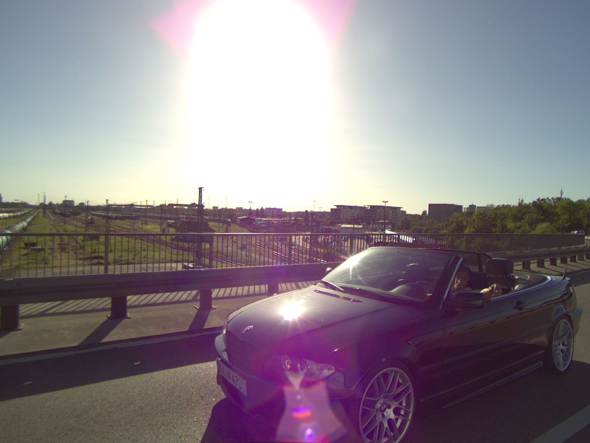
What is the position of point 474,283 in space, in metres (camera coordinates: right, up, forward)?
(2.09, -0.70, 4.36)

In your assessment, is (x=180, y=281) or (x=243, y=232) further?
(x=243, y=232)

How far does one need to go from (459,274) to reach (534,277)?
2.68 feet

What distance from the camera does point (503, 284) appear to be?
4167mm

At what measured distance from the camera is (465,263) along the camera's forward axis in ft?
16.4

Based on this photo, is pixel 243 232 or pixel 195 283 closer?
pixel 195 283

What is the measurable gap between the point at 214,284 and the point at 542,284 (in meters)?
4.36

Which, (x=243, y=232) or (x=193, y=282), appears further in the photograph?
(x=243, y=232)

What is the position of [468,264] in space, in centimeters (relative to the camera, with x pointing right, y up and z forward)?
(229, -55, 491)

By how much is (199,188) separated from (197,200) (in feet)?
6.92

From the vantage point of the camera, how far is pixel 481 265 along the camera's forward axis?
4895mm

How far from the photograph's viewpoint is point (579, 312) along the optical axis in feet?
14.1

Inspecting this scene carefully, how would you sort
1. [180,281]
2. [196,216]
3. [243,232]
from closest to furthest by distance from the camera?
[180,281] → [243,232] → [196,216]

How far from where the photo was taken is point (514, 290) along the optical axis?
3323mm

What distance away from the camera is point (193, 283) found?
5602 mm

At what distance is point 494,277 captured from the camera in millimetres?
3571

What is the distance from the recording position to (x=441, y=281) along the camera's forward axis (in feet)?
16.7

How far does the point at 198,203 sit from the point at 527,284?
64785 millimetres

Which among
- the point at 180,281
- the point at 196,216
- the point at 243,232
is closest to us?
the point at 180,281

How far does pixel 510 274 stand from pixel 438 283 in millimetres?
908

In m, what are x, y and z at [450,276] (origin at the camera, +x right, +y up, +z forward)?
(2.05, -0.70, 4.92)

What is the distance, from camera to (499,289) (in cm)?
406

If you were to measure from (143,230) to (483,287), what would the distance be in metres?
6.97
